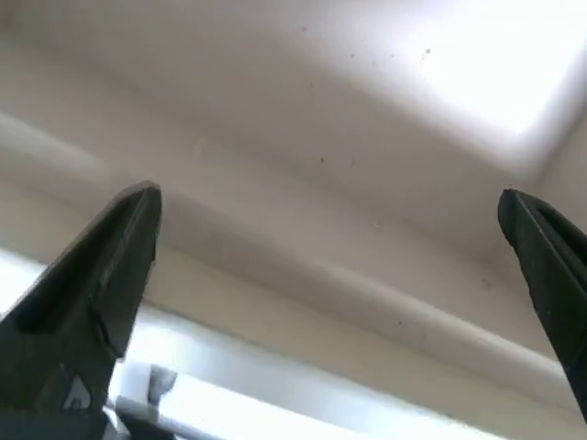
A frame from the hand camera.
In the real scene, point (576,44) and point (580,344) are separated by 9.1 in, point to point.
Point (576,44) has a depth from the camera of 10.0 in.
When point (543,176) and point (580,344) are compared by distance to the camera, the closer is point (580,344).
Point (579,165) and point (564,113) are 1.5 in apart.
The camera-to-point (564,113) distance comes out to 10.6 in.
